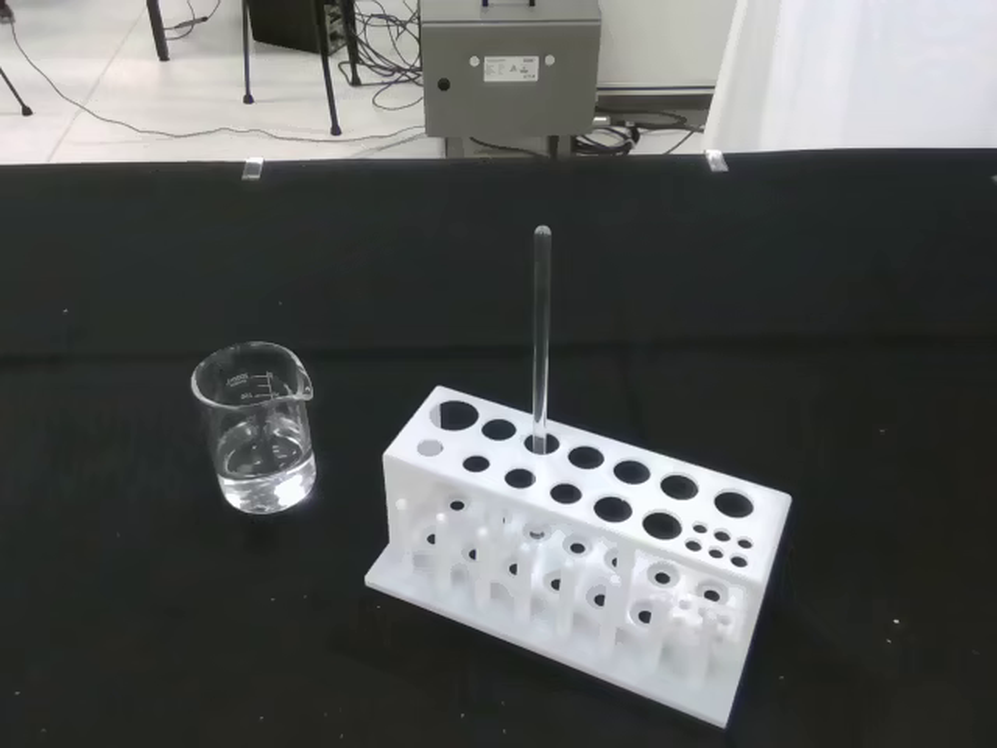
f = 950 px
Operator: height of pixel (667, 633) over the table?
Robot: roughly 3.2 centimeters
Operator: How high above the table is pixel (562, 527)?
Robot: roughly 7.7 centimeters
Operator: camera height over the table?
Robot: roughly 48.2 centimeters
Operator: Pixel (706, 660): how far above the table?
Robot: roughly 2.5 centimeters
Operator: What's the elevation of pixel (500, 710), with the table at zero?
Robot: roughly 0.0 centimeters
